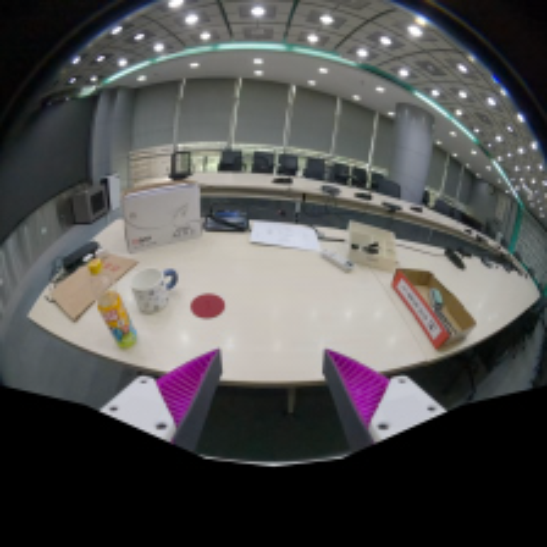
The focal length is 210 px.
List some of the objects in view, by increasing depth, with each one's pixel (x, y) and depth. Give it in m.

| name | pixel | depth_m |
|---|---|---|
| yellow drink bottle | [106, 294] | 0.298 |
| white mug | [150, 289] | 0.441 |
| red round coaster | [206, 306] | 0.529 |
| red cardboard box | [411, 286] | 0.596 |
| white cardboard box | [167, 213] | 0.710 |
| white paper sheet | [262, 233] | 0.921 |
| black office chair | [387, 186] | 3.118 |
| black office chair | [262, 162] | 4.215 |
| black office chair | [233, 159] | 4.260 |
| black office chair | [286, 164] | 4.691 |
| black office chair | [316, 167] | 4.790 |
| black office chair | [340, 172] | 4.945 |
| black office chair | [360, 177] | 5.227 |
| black office chair | [377, 179] | 5.344 |

